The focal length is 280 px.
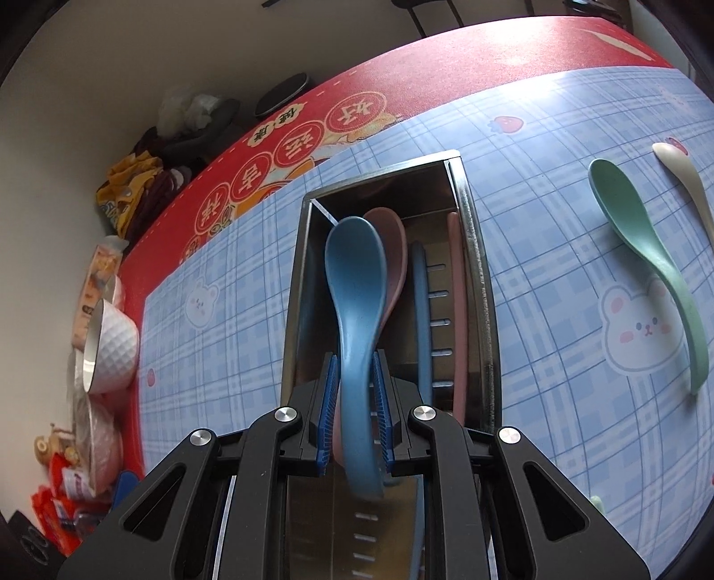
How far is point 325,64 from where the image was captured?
767mm

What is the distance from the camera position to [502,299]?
12.9 centimetres

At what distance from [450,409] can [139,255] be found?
60.1cm

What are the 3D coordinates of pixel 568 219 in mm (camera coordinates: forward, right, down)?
(120, 127, -45)

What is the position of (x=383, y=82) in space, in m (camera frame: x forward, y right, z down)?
(0.249, 0.037, -0.249)

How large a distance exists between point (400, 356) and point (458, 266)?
0.058 metres

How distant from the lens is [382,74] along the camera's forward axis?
259mm

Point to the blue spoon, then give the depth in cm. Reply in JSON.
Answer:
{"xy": [355, 286], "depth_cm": 14.2}

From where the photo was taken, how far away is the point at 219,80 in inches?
28.17

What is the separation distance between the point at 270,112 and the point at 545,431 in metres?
0.988

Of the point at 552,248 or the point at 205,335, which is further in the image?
the point at 205,335

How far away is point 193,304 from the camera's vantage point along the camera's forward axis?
0.261 metres

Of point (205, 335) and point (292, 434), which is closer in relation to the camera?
point (292, 434)

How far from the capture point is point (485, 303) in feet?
0.313

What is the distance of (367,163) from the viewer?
208 millimetres

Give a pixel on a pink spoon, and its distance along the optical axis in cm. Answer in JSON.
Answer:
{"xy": [395, 263], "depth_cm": 14.8}

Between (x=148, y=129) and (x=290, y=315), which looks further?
(x=148, y=129)

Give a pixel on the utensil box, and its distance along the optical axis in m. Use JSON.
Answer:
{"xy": [480, 277], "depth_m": 0.099}

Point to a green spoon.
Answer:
(647, 259)

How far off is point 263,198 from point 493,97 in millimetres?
246

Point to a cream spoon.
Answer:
(683, 174)

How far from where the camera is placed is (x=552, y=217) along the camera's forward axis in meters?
0.126
